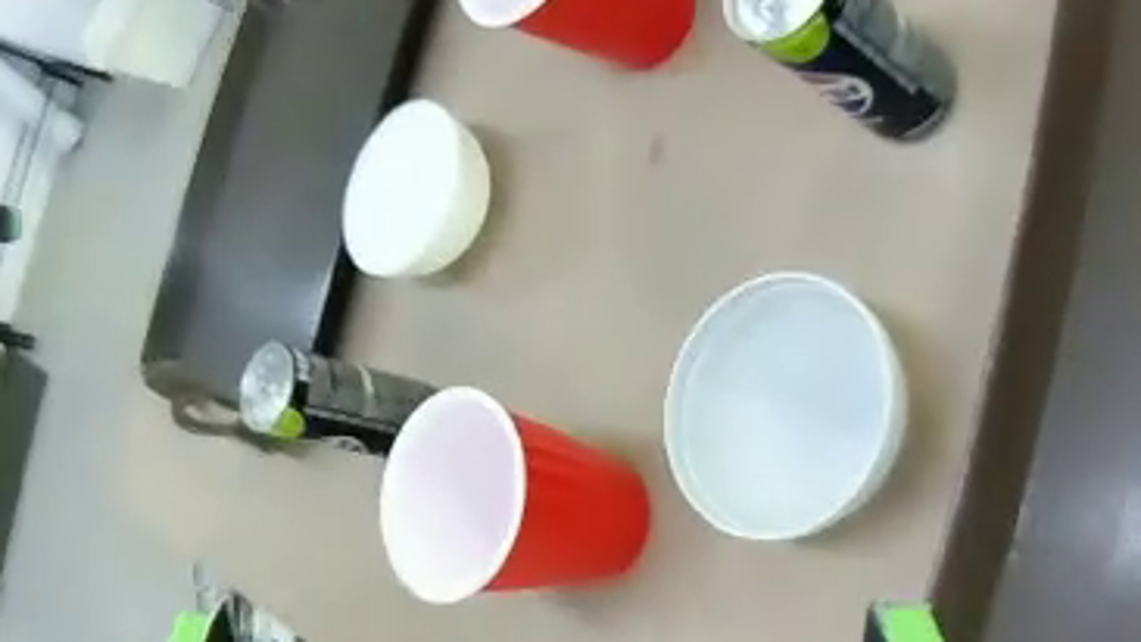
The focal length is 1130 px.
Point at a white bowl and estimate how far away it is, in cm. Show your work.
Pixel: (787, 394)
Opposite edges: (785, 275), (785, 537)
Size in pixels = 537 − 275 = 262 px
True size ≈ 11.3 cm
Depth = focal length × true size ÷ size in pixels = 1130 × 11.3 ÷ 262 = 48.7 cm
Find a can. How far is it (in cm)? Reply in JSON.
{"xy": [802, 4], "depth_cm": 41.0}
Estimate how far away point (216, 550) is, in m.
0.850
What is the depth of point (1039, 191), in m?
0.415
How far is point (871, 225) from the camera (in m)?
0.500
